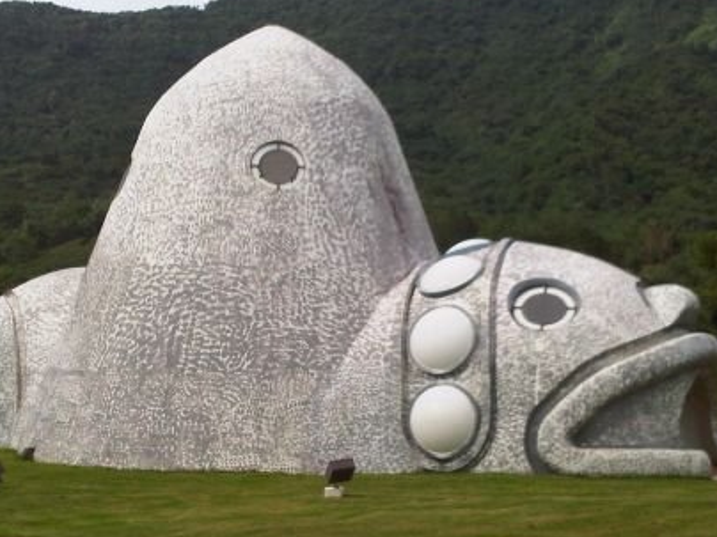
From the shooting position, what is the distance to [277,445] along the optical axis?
20489mm

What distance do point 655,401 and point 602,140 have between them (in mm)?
46107

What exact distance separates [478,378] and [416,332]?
1.22 meters

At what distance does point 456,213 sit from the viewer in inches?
2176

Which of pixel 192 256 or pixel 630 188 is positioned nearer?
pixel 192 256

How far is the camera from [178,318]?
21218 millimetres

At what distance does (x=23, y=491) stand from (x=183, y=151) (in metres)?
7.03

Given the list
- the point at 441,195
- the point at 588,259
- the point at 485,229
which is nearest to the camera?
the point at 588,259

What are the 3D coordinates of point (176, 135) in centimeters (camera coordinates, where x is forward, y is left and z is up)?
(2290, 308, 225)

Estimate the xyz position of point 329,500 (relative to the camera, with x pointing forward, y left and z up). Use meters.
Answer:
(16.36, 0.36, -2.82)

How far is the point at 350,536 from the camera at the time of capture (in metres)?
12.7

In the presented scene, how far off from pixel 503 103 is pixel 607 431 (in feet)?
193

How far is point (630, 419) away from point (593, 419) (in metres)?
0.55

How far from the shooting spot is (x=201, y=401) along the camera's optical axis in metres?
20.8

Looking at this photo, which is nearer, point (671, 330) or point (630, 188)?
point (671, 330)

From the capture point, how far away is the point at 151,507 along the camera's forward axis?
1621 cm

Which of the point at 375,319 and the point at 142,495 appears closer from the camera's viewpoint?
the point at 142,495

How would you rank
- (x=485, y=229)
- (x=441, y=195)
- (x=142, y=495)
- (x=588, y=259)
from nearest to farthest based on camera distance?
(x=142, y=495) < (x=588, y=259) < (x=485, y=229) < (x=441, y=195)

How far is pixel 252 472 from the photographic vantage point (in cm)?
2033

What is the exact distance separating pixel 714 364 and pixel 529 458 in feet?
10.4

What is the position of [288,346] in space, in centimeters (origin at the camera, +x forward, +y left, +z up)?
(2087, 108, -121)

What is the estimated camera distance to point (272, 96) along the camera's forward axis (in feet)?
74.8

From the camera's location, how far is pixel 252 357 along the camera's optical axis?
20853 millimetres
